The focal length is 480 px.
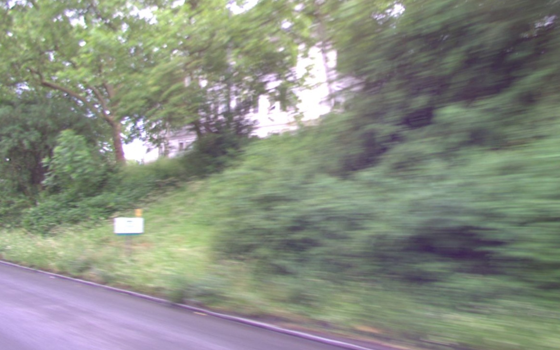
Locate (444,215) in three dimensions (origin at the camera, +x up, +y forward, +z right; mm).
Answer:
(-477, 5613, 1993)

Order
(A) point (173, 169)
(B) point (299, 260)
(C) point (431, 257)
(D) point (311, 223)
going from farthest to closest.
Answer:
(A) point (173, 169)
(D) point (311, 223)
(B) point (299, 260)
(C) point (431, 257)

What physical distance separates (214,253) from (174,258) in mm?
856

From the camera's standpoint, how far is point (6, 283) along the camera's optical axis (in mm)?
11950

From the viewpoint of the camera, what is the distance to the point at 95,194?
66.1 feet

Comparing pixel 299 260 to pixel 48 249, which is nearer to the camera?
pixel 299 260

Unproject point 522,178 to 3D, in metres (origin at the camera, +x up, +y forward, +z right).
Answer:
(-0.03, 5.54, 2.95)

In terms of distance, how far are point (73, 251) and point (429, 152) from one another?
407 inches

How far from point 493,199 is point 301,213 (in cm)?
280

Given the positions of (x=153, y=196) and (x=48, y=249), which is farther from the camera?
(x=153, y=196)

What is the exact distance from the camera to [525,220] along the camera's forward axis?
16.4 feet

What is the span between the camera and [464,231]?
557 centimetres

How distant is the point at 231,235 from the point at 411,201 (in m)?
4.16

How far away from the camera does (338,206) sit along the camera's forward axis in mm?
7366

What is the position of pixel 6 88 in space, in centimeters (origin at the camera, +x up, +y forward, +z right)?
(403, 2575, -1323)

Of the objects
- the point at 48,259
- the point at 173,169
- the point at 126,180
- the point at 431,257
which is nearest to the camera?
the point at 431,257

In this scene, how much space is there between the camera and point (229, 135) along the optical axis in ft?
59.5

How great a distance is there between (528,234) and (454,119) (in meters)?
3.08

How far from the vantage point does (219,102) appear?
65.7 ft

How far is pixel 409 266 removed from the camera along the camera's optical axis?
5.85 m

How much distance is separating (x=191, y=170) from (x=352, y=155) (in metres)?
9.65

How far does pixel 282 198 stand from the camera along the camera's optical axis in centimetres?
803

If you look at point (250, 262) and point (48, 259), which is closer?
point (250, 262)
